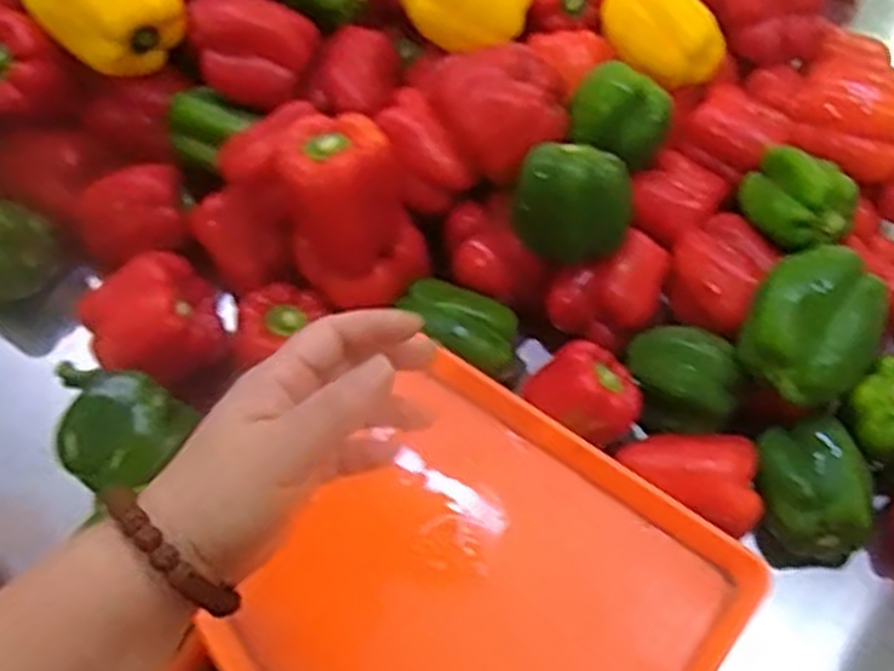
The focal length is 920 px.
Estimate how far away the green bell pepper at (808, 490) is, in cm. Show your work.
Edges: (824, 415), (824, 565)
Physical span ≈ 10.4 cm
Apparent span = 565 − 415 = 150 px
Depth = focal length × physical span / apparent span = 920 × 10.4 / 150 = 63.8 cm
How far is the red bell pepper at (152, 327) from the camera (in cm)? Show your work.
Edges: (94, 355), (214, 288)
Physical span ≈ 9.8 cm
Apparent span = √((214 − 94)² + (355 − 288)²) = 137 px
Depth = focal length × physical span / apparent span = 920 × 9.8 / 137 = 65.8 cm
